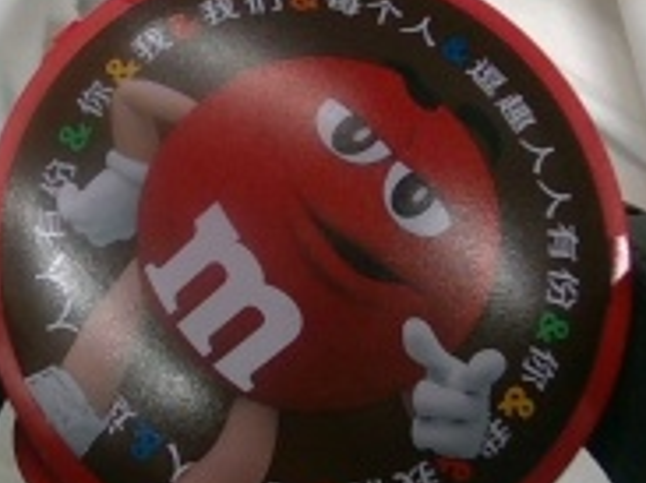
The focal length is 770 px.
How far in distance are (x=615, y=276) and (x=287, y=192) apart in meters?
0.035

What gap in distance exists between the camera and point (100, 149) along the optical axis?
0.079 m

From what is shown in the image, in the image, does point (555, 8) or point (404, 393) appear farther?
point (555, 8)

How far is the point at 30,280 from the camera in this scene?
0.077 m

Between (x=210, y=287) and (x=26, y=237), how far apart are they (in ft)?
0.066

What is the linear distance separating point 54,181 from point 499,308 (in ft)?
0.158

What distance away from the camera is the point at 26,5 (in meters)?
0.164

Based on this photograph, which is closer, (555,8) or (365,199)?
(365,199)

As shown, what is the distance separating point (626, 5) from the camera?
0.182m

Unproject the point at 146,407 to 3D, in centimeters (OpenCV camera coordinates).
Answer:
(-1.8, 1.7, 7.7)

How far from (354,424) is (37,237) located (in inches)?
1.49

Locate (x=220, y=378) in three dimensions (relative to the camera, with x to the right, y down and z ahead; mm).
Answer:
(-11, 14, 78)

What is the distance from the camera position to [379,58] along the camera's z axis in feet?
0.276

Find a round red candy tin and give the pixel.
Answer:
[301,262]

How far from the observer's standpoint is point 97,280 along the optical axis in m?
0.078

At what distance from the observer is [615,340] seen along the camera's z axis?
0.085m

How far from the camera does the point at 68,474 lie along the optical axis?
0.075 meters
